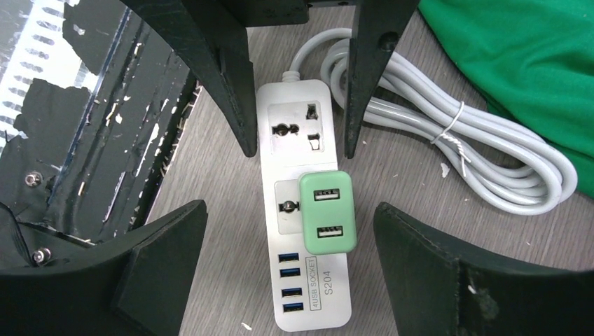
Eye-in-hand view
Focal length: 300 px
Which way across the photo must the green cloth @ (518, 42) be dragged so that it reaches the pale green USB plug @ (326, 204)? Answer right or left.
left
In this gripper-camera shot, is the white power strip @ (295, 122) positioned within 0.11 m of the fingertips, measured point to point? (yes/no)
yes
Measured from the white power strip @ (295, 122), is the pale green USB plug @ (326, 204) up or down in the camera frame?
down
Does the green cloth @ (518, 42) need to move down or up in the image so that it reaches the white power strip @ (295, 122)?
down
